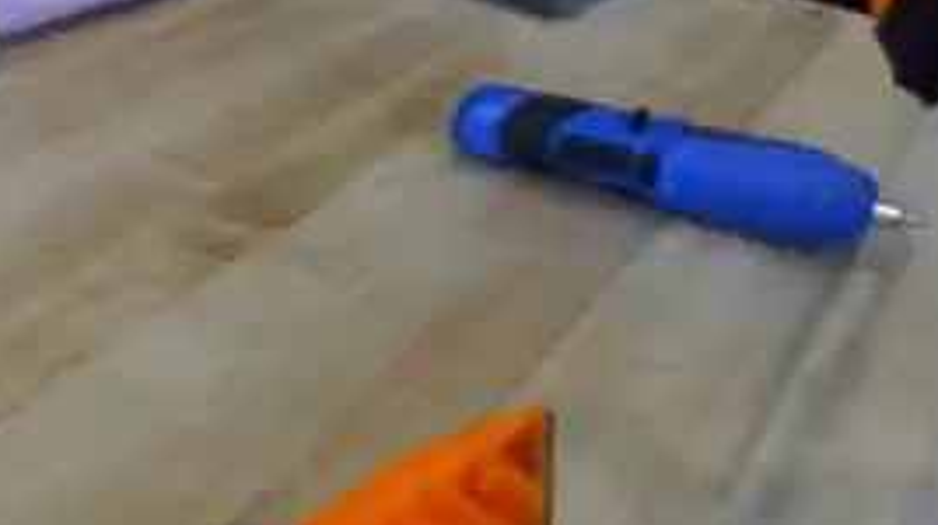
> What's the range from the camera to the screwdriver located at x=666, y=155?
Depth: 598mm.
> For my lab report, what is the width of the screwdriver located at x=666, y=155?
About 44mm, judging by the image.
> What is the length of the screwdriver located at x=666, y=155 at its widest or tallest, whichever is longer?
About 233mm, I think.
